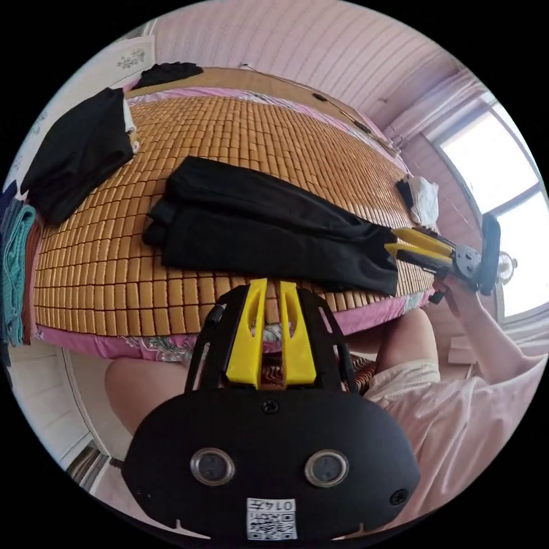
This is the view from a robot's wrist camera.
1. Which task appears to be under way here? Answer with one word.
Folding
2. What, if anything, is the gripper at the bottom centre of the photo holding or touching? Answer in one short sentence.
It doesn't appear to be holding anything between its jaws.
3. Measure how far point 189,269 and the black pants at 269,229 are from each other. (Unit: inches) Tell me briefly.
Approximately 5.2in.
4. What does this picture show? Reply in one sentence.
A fisheye view shows a person using grippers with yellow jaws to handle a black garment on a bed covered with a brown tiled mat, with more clothes piled nearby.
